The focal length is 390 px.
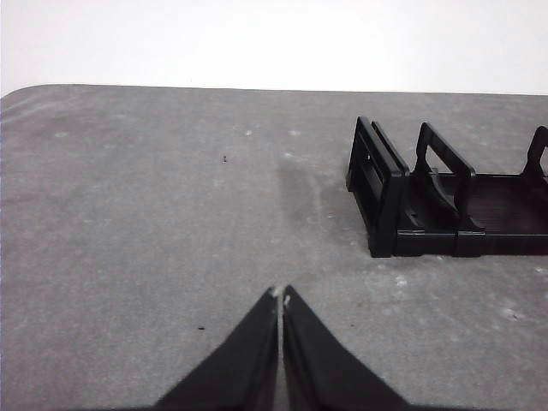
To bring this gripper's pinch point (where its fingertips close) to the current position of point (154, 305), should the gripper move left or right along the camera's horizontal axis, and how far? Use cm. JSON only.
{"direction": "left", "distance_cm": 8.8}

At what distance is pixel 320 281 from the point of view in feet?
0.970

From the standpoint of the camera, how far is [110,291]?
0.278 meters

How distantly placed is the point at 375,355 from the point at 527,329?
112 millimetres

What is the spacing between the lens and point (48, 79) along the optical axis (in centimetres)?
67.7

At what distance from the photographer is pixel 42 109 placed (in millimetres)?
574

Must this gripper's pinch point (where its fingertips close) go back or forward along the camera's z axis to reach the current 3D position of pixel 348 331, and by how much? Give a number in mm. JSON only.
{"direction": "forward", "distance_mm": 133}

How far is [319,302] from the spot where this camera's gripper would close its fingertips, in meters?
0.161

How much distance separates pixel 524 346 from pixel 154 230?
290 mm

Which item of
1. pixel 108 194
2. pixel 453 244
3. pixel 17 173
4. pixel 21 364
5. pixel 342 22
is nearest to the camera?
pixel 21 364

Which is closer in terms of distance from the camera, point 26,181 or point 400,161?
point 400,161

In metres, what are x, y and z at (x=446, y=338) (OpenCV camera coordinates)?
(0.109, 0.087, 0.256)

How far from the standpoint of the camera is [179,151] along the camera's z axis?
1.562ft

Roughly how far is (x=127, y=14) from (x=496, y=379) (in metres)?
0.687

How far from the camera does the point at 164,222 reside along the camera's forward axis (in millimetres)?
350

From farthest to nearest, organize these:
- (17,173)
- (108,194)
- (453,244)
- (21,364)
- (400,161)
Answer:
(17,173)
(108,194)
(453,244)
(400,161)
(21,364)

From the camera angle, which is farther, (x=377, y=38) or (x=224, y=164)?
(x=377, y=38)

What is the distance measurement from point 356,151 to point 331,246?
0.112 meters

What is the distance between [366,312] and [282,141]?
295 mm

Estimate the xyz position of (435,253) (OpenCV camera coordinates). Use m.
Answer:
(0.130, 0.040, 0.328)

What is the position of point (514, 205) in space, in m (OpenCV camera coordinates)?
(0.234, -0.001, 0.391)

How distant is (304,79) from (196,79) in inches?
7.57

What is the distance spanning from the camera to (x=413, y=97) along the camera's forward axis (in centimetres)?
69.9

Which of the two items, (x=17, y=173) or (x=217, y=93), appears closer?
(x=17, y=173)

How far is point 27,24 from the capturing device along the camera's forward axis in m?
0.630

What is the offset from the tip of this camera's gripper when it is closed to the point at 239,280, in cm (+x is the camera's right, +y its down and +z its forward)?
(-3.2, 2.6, 16.9)

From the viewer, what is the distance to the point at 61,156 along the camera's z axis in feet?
1.477
